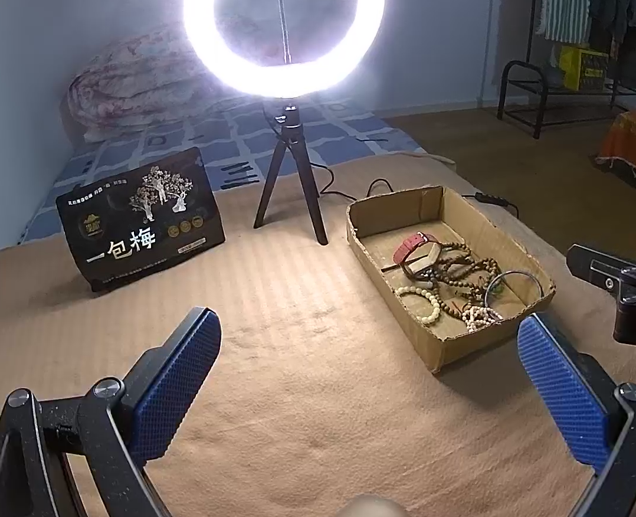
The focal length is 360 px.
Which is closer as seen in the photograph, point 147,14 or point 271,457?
point 271,457

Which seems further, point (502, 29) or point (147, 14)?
point (502, 29)

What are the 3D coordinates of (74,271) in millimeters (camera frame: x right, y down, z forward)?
(-411, 37, 514)

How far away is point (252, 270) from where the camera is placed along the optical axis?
0.51 m

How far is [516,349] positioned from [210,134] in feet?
3.07

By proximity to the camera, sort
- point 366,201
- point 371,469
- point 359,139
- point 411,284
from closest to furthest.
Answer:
point 371,469
point 411,284
point 366,201
point 359,139

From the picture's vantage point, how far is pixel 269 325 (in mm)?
429

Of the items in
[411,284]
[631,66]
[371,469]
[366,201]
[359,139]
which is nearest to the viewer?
[371,469]

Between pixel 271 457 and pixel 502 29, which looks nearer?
pixel 271 457

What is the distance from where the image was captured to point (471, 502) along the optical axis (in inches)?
9.67

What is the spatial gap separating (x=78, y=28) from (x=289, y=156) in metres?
1.23

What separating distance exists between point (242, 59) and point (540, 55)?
234.5cm

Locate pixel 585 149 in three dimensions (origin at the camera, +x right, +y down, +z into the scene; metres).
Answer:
(1.424, -0.548, 1.499)

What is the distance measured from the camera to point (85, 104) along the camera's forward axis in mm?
929

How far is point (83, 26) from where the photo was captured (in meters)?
1.08

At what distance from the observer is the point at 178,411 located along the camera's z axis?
3.47 inches

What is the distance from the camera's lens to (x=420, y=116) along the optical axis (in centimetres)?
191.7

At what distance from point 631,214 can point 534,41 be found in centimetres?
140.0

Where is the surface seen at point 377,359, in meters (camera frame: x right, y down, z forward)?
(0.061, 0.110, 0.379)

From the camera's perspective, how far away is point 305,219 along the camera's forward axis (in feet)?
1.96

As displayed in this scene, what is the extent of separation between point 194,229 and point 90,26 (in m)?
1.36

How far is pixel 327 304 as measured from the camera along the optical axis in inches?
17.66

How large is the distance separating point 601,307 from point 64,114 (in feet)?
4.76
